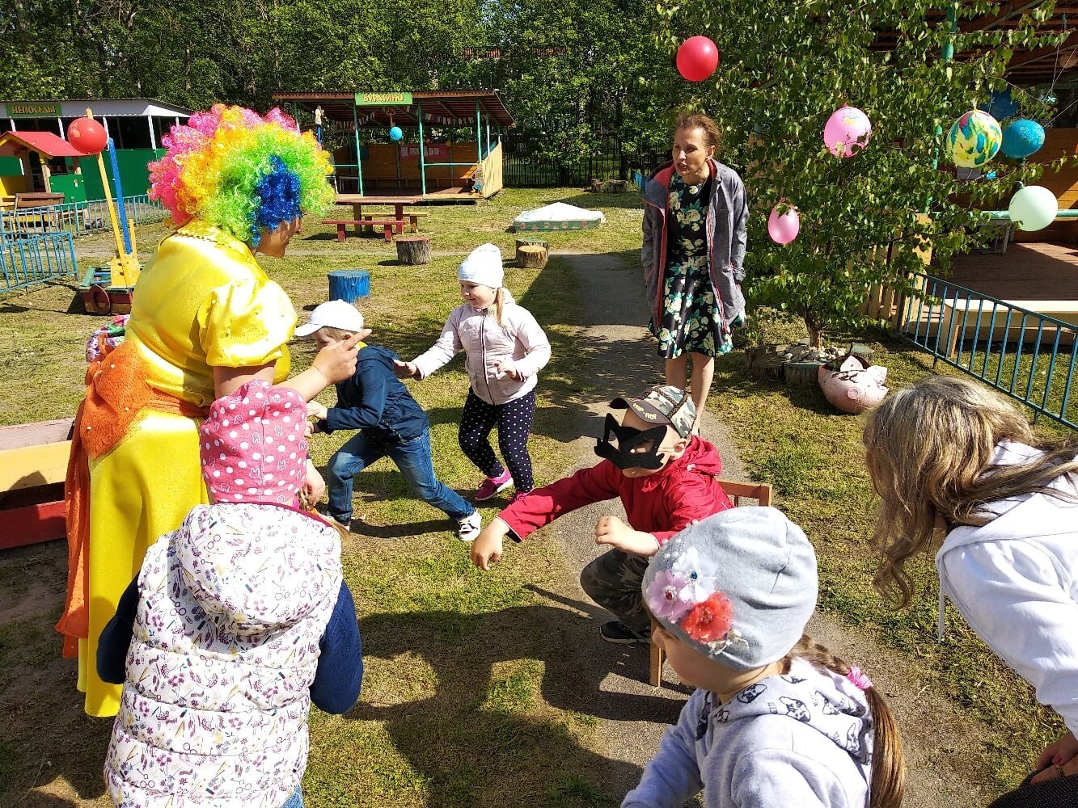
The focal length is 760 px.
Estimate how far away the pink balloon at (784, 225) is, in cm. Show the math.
Edges: (780, 206), (780, 244)
Actual size ≈ 30.0 cm
Size in the image = 244 - 206 = 38 px
Depth = focal length · actual size / size in the image = 760 · 30.0 / 38 = 600.0 cm
